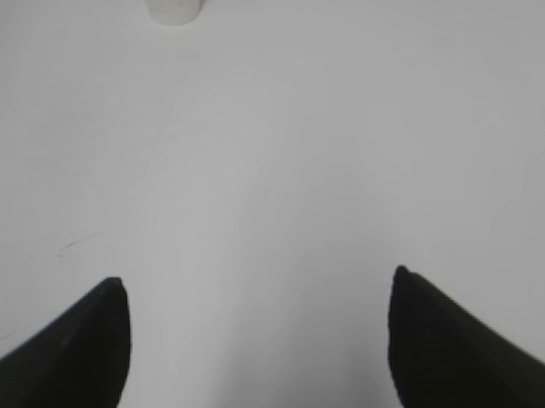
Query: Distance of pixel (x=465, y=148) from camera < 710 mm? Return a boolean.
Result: True
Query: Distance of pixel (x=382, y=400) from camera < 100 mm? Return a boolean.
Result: False
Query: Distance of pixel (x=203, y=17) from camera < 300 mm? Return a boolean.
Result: False
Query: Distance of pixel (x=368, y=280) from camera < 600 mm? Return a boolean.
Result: True
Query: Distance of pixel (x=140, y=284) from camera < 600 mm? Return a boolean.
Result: True
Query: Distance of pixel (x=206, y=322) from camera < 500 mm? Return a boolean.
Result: True
